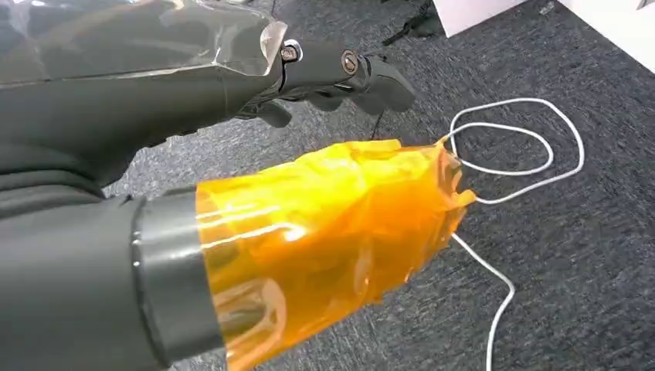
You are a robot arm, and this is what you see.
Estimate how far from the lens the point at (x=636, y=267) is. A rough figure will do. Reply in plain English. The depth is 65 centimetres.
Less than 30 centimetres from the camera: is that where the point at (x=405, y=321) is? no
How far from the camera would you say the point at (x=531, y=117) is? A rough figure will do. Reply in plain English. 85 centimetres or so.
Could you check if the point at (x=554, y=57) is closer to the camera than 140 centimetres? yes
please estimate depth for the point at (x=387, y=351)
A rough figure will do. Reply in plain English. Looks like 70 centimetres.
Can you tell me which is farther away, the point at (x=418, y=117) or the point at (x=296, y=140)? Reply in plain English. The farther one is the point at (x=296, y=140).
